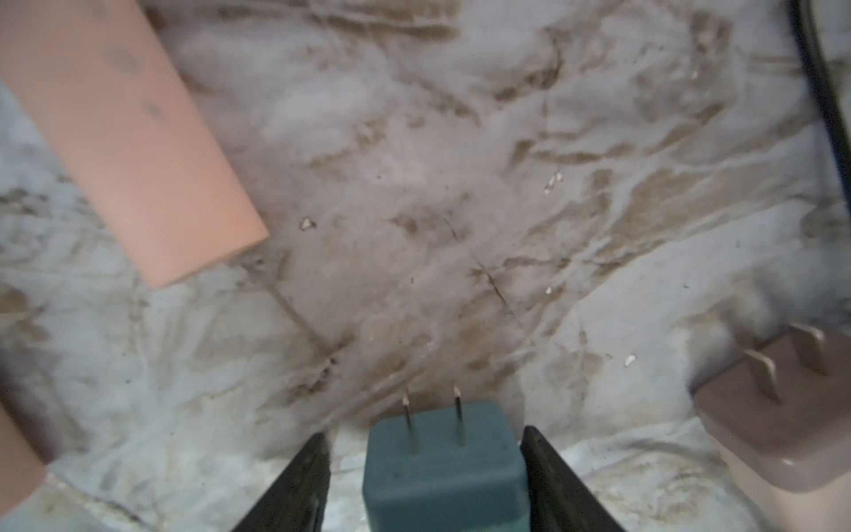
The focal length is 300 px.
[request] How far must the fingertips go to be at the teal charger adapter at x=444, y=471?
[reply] Around 25 mm.
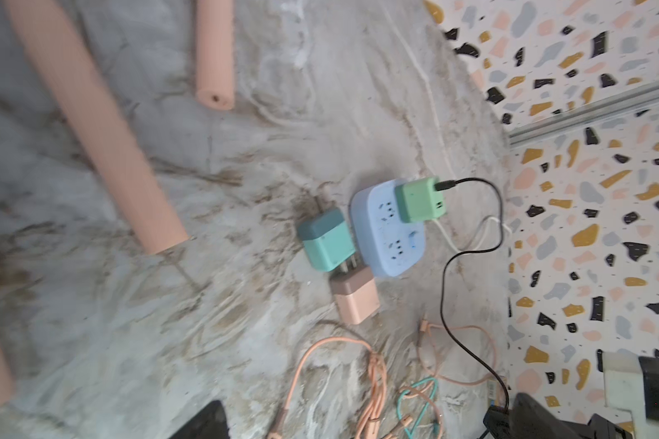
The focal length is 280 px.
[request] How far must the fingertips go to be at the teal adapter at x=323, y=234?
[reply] Around 168 mm.
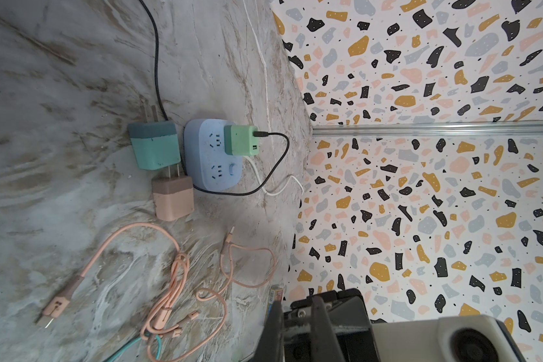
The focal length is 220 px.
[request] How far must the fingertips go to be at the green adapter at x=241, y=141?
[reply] Around 257 mm.
